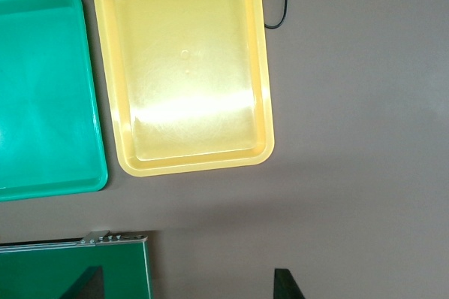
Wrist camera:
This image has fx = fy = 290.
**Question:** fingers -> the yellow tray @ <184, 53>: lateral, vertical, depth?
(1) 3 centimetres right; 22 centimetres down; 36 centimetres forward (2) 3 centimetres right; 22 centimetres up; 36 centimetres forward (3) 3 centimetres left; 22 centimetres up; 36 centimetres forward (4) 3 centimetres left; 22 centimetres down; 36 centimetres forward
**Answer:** 3

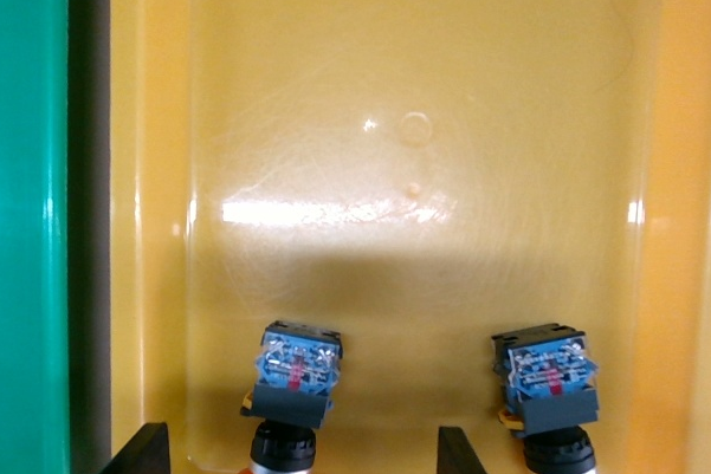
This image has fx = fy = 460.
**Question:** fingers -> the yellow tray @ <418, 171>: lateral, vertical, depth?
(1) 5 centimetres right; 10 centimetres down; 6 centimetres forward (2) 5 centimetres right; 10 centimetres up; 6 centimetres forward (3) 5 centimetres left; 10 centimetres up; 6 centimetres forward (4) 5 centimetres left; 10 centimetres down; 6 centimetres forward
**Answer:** 2

